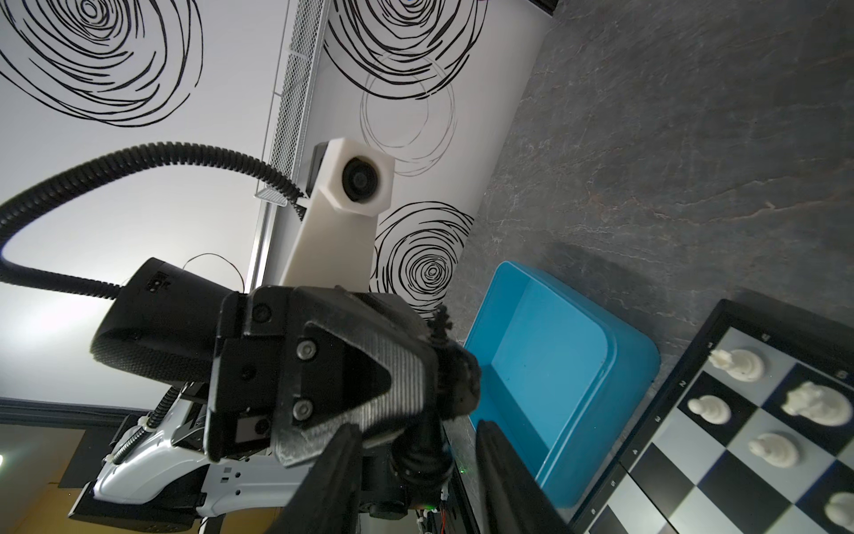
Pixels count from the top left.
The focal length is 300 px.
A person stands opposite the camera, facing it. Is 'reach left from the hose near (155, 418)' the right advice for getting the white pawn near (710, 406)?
yes
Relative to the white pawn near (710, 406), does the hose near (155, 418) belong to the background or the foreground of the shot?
the background
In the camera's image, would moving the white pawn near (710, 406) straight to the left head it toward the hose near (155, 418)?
yes
